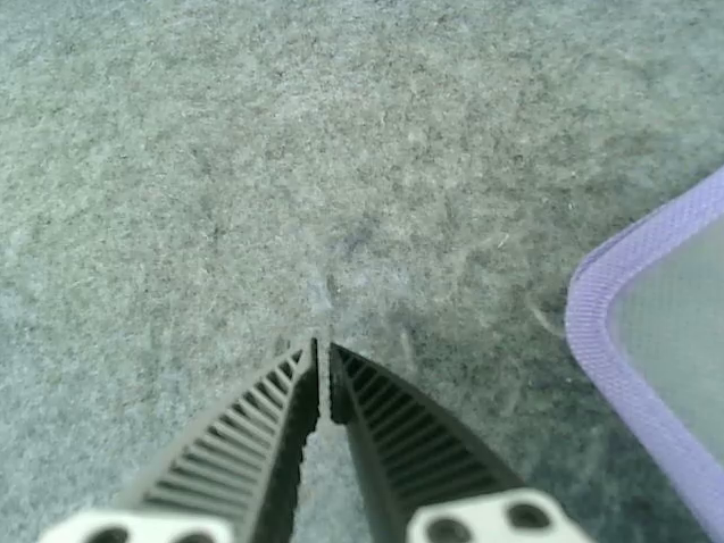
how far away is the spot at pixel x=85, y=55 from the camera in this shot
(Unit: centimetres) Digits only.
23.6
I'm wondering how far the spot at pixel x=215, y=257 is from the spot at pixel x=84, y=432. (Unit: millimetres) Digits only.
71
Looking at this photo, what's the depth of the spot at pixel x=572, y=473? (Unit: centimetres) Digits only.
13.9
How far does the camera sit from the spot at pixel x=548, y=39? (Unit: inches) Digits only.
7.6
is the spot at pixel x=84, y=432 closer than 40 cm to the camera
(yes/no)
yes
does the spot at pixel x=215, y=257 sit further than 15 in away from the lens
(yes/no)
no
